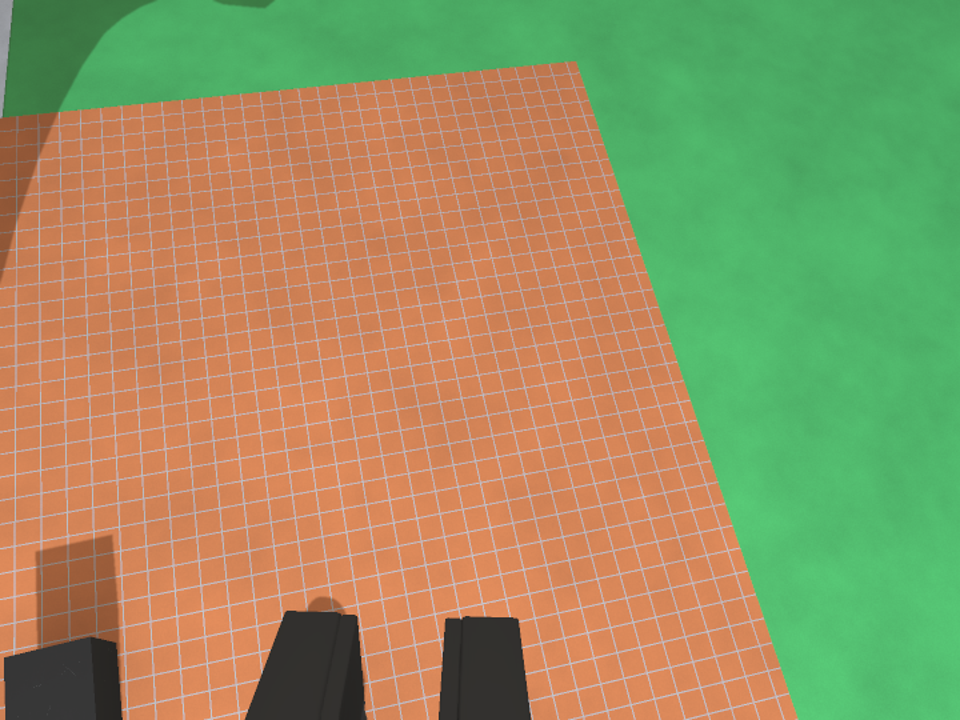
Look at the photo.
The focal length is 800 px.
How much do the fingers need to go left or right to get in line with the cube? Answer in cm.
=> left 16.4
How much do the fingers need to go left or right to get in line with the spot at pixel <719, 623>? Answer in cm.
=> right 12.8
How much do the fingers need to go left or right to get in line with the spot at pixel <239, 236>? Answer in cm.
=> left 13.5
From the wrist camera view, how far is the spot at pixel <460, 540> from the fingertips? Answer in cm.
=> 29.3
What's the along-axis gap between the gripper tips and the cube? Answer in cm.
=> 13.0
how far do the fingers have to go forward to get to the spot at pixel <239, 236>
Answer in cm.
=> 35.2
